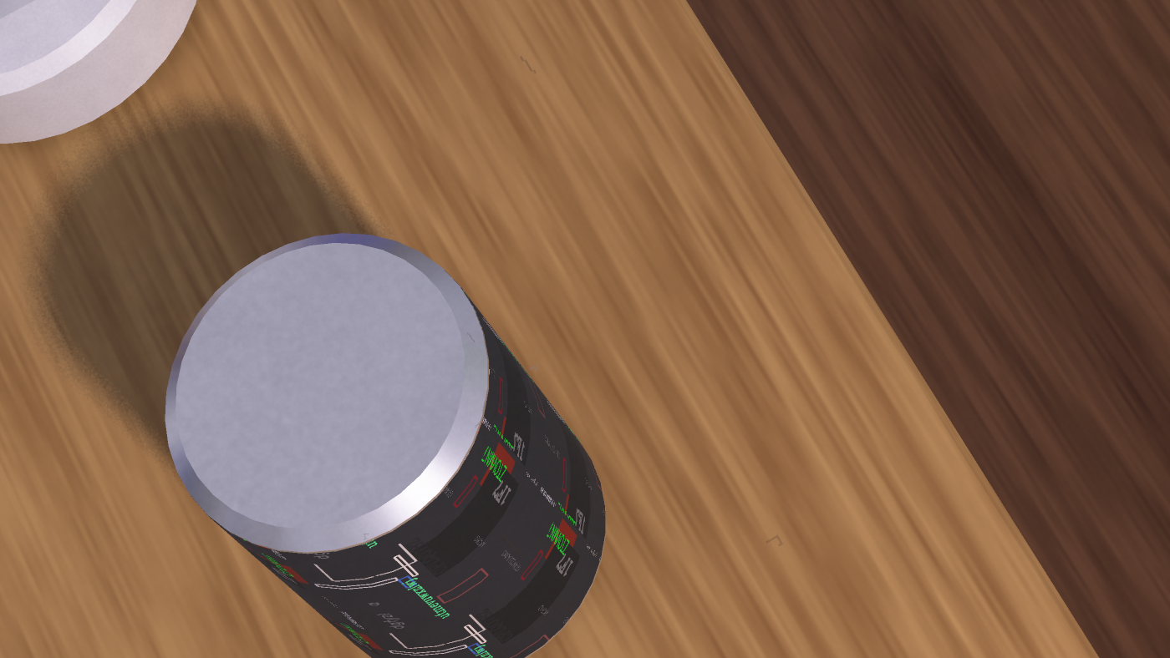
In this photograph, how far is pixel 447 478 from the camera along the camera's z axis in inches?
27.83

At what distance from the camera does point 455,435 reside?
2.320ft

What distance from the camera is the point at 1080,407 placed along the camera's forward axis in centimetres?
145.5

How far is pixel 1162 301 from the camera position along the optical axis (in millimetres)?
1463

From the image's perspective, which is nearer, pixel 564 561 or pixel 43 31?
pixel 564 561

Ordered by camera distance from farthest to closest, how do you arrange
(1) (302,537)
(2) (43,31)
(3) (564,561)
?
(2) (43,31)
(3) (564,561)
(1) (302,537)

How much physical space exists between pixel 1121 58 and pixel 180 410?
0.865 m

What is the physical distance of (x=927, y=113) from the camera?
5.007 feet

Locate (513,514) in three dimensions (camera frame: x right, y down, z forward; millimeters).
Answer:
(-16, 42, 742)

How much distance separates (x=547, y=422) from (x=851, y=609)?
8.7cm

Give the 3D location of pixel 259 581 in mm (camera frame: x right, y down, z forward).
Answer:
(-81, 63, 828)

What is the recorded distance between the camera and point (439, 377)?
0.712 m

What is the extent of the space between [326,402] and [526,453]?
50 mm

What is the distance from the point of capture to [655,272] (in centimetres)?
83.1

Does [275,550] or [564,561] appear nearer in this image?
[275,550]

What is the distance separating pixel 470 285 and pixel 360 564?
141mm

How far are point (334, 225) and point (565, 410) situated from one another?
0.276 feet

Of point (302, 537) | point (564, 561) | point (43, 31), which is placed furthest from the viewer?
point (43, 31)

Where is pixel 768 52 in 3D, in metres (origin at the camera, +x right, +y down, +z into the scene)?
(0.086, -0.130, 1.559)

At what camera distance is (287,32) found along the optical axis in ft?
2.902

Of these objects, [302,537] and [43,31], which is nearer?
[302,537]

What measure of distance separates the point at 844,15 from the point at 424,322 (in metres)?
0.865

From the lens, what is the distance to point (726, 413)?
31.96 inches
